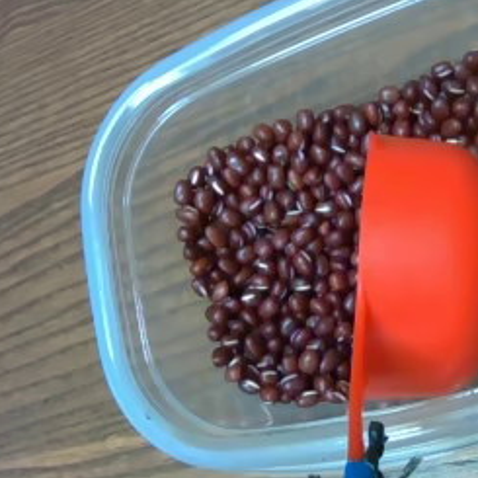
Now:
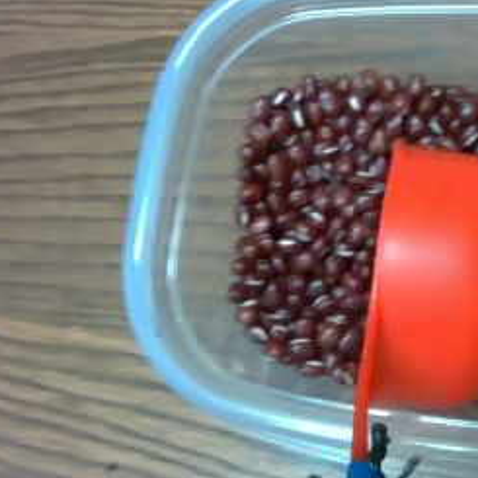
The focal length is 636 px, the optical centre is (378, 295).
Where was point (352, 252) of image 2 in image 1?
[308, 285]
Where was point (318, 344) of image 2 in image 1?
[307, 374]
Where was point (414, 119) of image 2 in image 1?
[316, 149]
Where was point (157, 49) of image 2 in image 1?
hidden
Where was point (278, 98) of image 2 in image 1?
[194, 178]
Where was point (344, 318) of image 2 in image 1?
[321, 344]
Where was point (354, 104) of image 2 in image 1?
[259, 157]
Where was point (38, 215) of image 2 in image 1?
[51, 352]
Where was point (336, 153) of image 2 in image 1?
[261, 204]
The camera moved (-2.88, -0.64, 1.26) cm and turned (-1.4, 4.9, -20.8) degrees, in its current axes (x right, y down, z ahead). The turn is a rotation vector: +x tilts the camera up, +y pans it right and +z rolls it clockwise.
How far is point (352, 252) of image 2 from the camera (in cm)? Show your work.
Match in image 1: (308, 285)
Lens distortion: small
Without the rotation = (308, 285) rotated by (1.4, -4.9, 20.8) degrees = (264, 235)
Disparity in x = 264 - 352 = -88 px
Pixels from centre = 264 - 378 = -114 px
Depth = (focal length * move right - pixels from centre * move ahead) / disparity = (636 * (-2.88) - (-114) * 1.26) / (-88) = (-1831.68 - (-143.64)) / (-88) = -1688.04 / (-88) = 19.2 cm
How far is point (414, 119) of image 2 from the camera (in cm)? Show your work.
Match in image 1: (316, 149)
Lens distortion: small
Without the rotation = (316, 149) rotated by (1.4, -4.9, 20.8) degrees = (321, 109)
Disparity in x = 321 - 414 = -93 px
Pixels from centre = 321 - 378 = -57 px
Depth = (focal length * move right - pixels from centre * move ahead) / disparity = (636 * (-2.88) - (-57) * 1.26) / (-93) = (-1831.68 - (-71.82)) / (-93) = -1759.86 / (-93) = 18.9 cm
